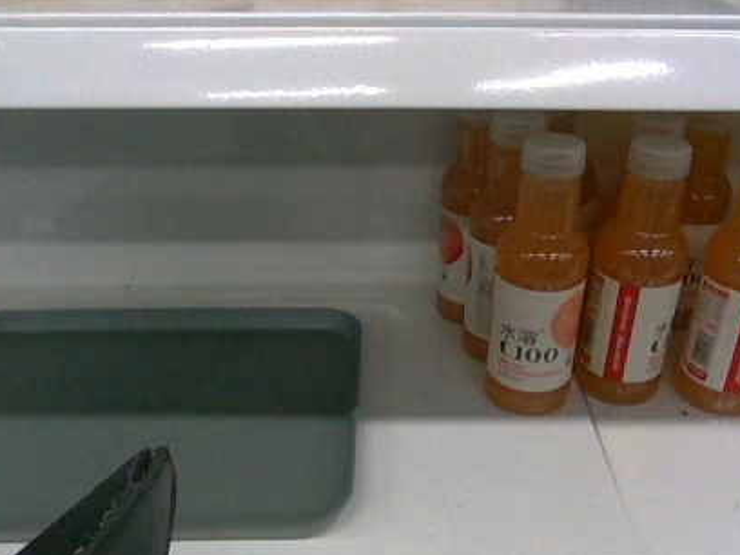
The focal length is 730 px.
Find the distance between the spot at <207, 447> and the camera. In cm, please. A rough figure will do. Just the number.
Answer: 48
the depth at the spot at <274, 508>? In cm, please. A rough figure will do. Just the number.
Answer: 43
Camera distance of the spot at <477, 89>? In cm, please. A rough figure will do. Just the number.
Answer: 26
